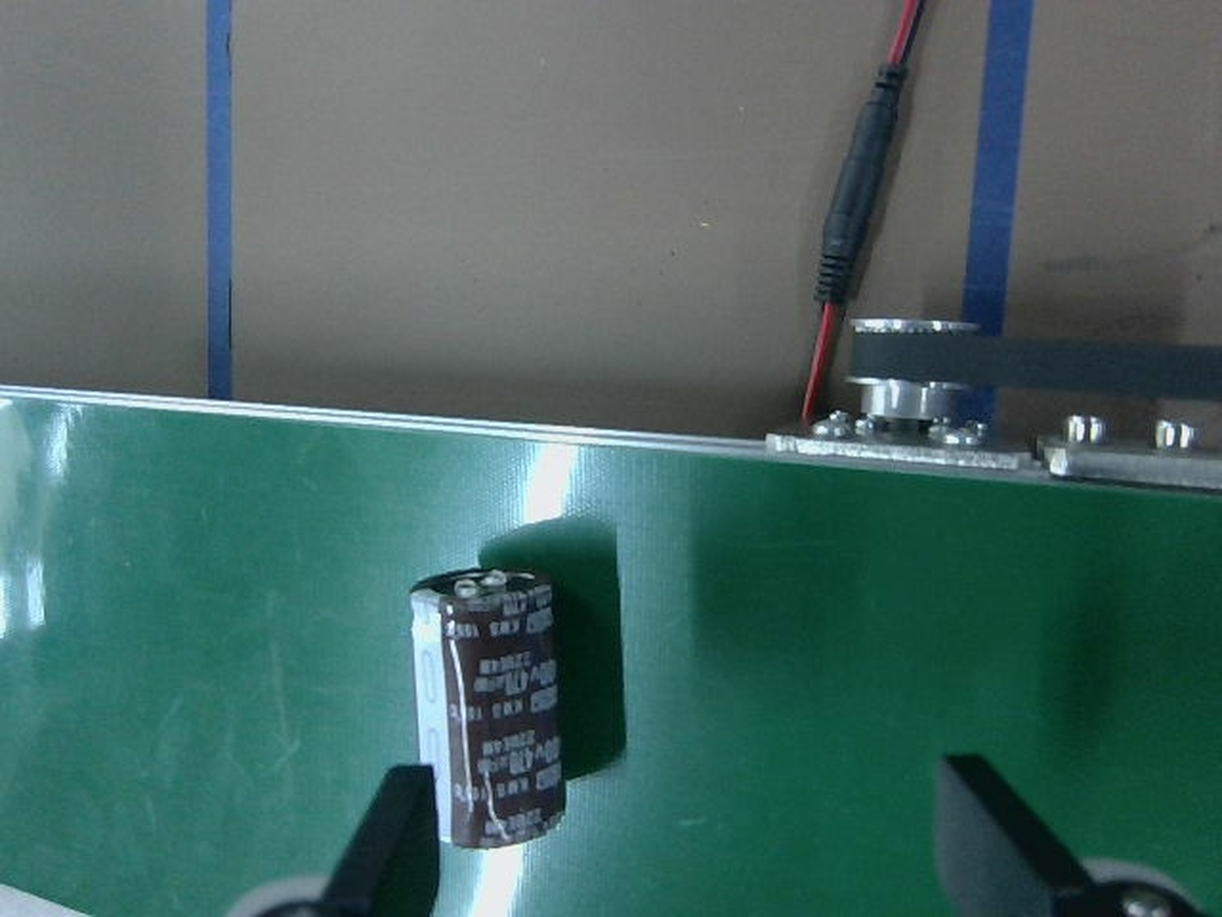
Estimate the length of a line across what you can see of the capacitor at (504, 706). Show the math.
True span ≈ 2.8 cm
Endpoints: (419, 712), (556, 703)
Span in pixels = √((556 - 419)² + (712 - 703)²) = 137 px
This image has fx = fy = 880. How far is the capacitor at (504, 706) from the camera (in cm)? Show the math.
Depth = focal length × true span / span in pixels = 880 × 2.8 / 137 = 18.0 cm
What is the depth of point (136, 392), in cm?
32.0
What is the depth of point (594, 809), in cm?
19.9
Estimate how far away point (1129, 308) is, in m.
0.21
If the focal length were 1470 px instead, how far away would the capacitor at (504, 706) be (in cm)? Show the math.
Depth = focal length × true span / span in pixels = 1470 × 2.8 / 137 = 30.0 cm
